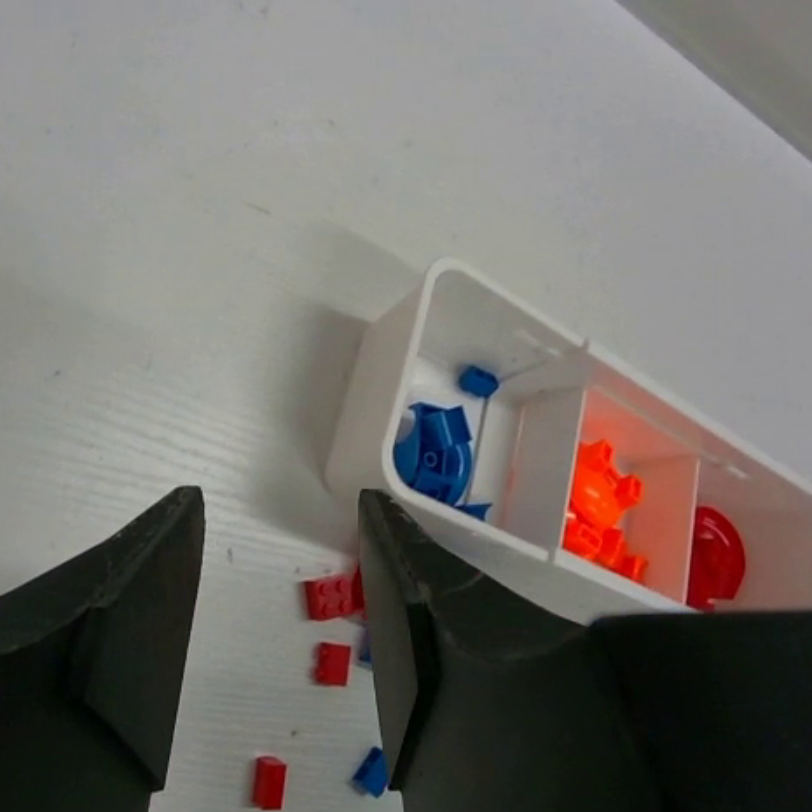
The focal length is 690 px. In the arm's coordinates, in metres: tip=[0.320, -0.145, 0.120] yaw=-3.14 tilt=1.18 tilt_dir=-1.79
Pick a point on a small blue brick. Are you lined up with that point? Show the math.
Small blue brick: at (477, 383)
Spot straight below the gripper: (150, 540)
Gap right in the picture: about 0.148 m
Gap up in the picture: about 0.078 m
Picture right, in the arm's axes = (cos(yaw), sin(yaw)) = (cos(-3.14), sin(-3.14)) = (-1.000, -0.002)
Picture up, in the arm's axes = (-sin(yaw), cos(yaw)) = (0.002, -1.000)
Move = gap right * picture right + gap up * picture up = 0.148 * (-1.000, -0.002) + 0.078 * (0.002, -1.000) = (-0.148, -0.078) m
New position = tip + move = (0.320, -0.145) + (-0.148, -0.078) = (0.172, -0.223) m
Distance to move = sqrt((-0.148)^2 + (-0.078)^2) = 0.167 m
Lined up (within 0.02 m)? 0.167 >= 0.02, so no
